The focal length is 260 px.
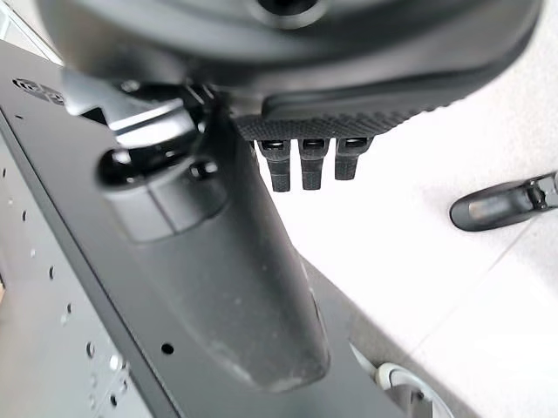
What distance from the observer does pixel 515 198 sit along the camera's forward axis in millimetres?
394

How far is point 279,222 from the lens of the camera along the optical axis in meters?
0.077

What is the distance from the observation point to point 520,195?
1.285 feet

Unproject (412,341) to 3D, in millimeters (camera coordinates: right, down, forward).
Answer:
(234, 216, 457)

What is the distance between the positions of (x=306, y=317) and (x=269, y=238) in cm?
3.5

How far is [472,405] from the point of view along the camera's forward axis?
410 millimetres

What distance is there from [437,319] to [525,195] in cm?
23.3

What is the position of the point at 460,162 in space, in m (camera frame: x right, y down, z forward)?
(0.300, -0.090, 0.434)

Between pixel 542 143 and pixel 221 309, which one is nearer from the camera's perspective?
pixel 221 309

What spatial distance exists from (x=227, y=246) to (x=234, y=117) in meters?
0.032

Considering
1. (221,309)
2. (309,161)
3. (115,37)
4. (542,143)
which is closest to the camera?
(115,37)

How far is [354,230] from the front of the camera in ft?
1.676

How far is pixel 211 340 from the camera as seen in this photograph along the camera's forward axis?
0.074 meters

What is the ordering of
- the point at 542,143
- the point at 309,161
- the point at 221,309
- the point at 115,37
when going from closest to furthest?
the point at 115,37
the point at 221,309
the point at 309,161
the point at 542,143

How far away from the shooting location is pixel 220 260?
0.062m

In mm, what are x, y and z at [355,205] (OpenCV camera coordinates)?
(150, -24, 512)

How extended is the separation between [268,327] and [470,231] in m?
0.472

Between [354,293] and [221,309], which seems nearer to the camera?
[221,309]

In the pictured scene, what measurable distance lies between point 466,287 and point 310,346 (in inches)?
17.79

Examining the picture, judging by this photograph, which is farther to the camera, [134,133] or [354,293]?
[354,293]

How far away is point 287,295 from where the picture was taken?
8.0 cm

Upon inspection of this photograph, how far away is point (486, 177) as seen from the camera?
418mm

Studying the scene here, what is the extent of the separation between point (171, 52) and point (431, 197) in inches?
19.47
